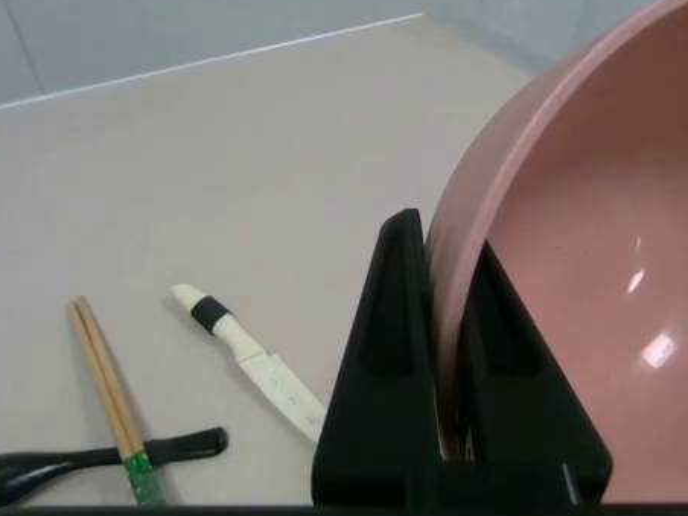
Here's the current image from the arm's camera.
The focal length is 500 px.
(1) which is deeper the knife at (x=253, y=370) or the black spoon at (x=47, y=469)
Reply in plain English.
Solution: It's the knife.
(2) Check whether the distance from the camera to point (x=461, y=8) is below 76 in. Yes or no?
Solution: yes
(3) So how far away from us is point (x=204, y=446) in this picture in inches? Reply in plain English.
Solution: The depth is 13.9 in.
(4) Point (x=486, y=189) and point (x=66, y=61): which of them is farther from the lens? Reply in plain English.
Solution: It would be point (x=66, y=61).
